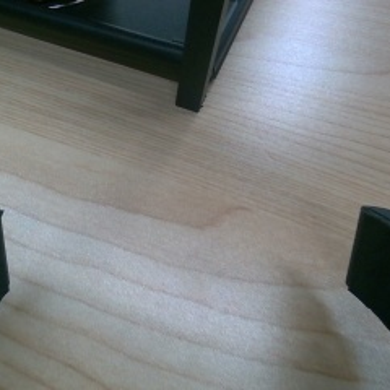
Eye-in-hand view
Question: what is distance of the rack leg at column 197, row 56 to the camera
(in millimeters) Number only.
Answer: 121

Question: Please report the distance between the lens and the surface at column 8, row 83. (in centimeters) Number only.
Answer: 13.6

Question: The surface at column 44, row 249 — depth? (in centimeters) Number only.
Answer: 10.3

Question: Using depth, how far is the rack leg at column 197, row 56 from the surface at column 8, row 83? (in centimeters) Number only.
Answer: 7.8

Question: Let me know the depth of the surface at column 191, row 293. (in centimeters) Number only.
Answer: 10.4

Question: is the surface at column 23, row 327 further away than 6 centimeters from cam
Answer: Yep

